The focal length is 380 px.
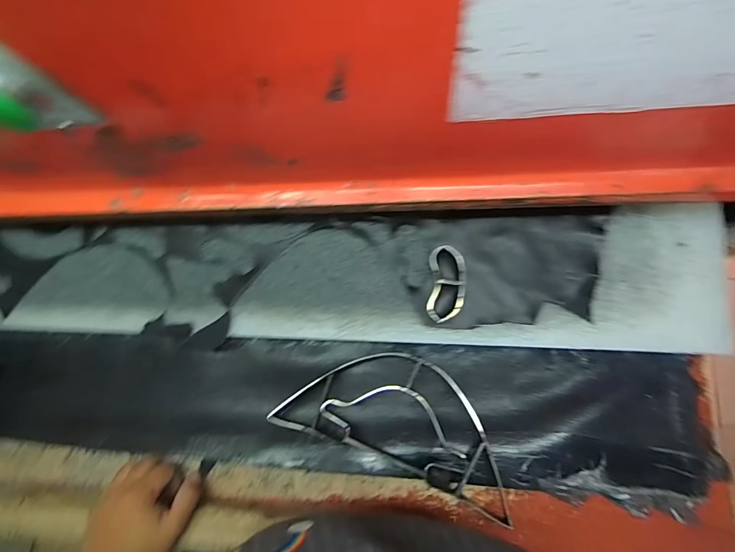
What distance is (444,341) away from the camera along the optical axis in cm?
42.1

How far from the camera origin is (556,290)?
0.41 meters

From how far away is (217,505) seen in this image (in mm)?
429

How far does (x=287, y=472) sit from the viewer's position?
0.43 meters

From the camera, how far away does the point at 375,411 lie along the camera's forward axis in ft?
1.43

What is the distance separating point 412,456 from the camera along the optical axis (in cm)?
41.4

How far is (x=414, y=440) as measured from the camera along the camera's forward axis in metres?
0.42

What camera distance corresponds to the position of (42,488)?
0.45 m

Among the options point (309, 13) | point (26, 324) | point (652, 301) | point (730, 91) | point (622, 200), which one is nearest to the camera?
point (309, 13)

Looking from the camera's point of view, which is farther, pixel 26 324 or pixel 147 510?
pixel 26 324

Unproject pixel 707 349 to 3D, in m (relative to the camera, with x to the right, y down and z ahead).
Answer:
(0.347, 0.075, 0.386)

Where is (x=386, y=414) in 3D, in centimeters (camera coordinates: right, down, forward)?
(2.2, 15.9, 43.6)

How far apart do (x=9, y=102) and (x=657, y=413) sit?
605 millimetres

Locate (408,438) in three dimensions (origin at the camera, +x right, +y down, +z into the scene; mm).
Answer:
(46, 184, 429)

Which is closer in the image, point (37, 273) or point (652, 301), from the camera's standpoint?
point (652, 301)

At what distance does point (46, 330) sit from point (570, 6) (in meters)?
0.63

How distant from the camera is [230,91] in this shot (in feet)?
0.79

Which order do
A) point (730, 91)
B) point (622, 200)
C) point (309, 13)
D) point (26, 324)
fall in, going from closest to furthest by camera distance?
point (309, 13)
point (730, 91)
point (622, 200)
point (26, 324)

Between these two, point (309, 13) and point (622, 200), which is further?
point (622, 200)

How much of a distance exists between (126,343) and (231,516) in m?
0.26

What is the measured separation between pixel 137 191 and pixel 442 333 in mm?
363

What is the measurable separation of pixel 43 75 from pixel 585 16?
30.7cm

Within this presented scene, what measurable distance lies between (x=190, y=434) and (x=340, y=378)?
0.636ft
